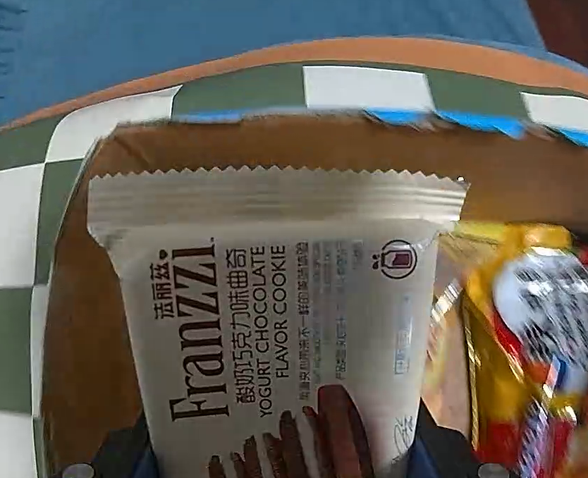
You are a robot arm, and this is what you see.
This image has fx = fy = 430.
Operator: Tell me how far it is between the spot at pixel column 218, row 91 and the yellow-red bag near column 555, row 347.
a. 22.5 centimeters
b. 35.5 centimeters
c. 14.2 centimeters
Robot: a
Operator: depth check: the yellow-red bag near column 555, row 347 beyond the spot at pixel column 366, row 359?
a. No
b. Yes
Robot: b
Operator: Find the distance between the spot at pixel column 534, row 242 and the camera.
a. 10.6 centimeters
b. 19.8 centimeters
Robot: b
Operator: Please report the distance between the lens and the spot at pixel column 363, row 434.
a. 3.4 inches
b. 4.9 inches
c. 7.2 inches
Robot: a
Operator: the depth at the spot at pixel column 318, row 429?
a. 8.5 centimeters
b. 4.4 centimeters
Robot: a
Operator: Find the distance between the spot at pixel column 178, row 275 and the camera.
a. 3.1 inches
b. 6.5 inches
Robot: a
